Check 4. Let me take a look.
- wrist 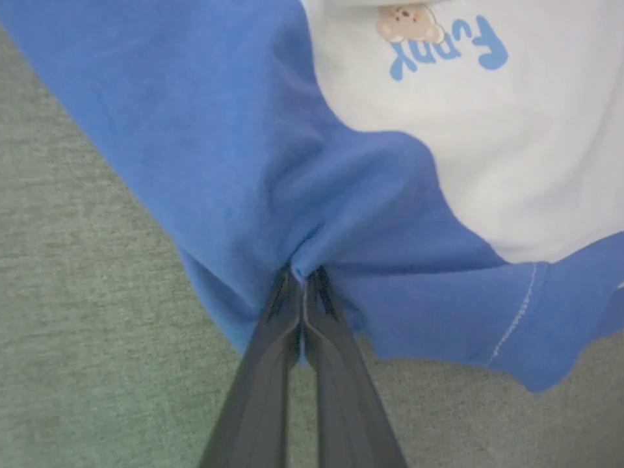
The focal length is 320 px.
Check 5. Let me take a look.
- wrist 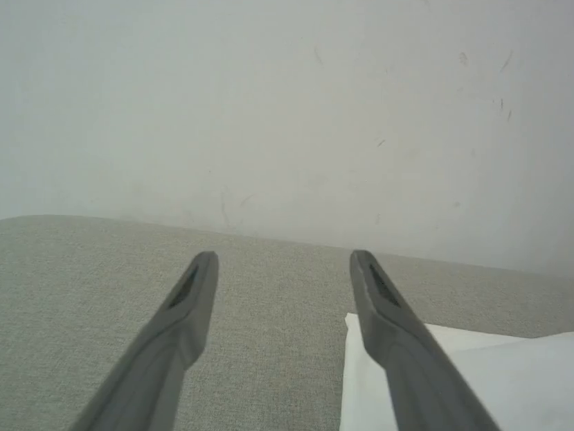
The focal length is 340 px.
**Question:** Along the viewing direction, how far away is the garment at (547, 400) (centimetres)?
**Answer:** 22.6

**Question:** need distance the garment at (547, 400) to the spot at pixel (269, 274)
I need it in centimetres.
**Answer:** 25.2

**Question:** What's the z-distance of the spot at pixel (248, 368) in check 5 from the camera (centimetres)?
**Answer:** 24.5

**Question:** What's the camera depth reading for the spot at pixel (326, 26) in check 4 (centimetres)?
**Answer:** 10.9

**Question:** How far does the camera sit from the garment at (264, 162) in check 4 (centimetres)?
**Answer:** 8.9

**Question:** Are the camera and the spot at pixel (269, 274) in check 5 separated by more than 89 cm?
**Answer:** No

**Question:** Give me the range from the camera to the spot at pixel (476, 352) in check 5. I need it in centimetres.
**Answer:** 25.8

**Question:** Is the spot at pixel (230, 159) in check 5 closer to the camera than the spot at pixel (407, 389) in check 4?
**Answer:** No

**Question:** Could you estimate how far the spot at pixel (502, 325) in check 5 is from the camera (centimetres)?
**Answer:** 31.4

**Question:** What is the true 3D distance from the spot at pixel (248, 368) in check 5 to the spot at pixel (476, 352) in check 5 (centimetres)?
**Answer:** 17.5

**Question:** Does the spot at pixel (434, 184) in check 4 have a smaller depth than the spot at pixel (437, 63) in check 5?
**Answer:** Yes

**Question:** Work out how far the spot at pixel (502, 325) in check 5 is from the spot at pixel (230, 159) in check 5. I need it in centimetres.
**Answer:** 42.1

